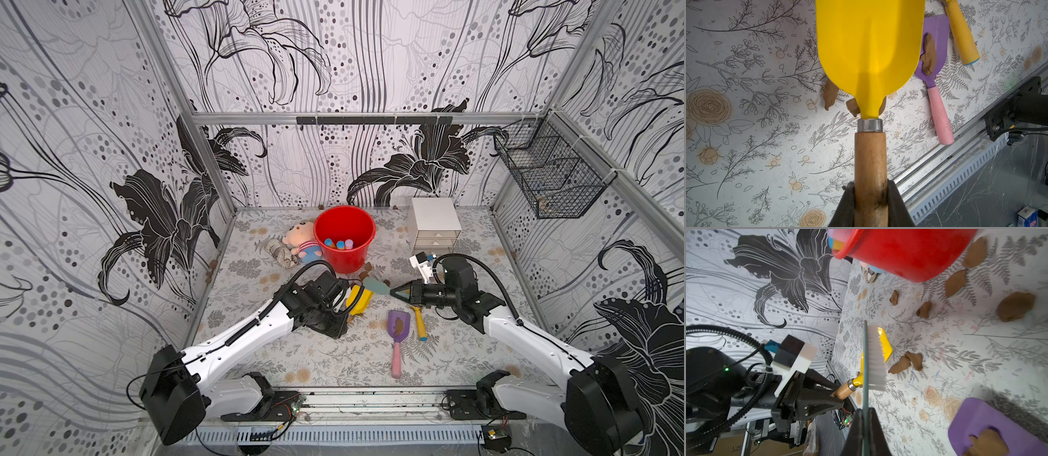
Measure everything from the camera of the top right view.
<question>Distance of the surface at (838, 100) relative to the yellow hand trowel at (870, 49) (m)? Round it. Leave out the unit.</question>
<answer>0.11</answer>
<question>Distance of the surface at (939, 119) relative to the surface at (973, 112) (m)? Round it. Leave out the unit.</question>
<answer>0.13</answer>
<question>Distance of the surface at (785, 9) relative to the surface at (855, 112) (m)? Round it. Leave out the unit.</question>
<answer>0.16</answer>
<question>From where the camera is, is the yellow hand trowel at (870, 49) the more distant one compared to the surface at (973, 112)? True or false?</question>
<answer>False.</answer>
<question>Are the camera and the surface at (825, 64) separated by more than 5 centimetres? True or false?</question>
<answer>True.</answer>
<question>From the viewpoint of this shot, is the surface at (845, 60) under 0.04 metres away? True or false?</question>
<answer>False.</answer>
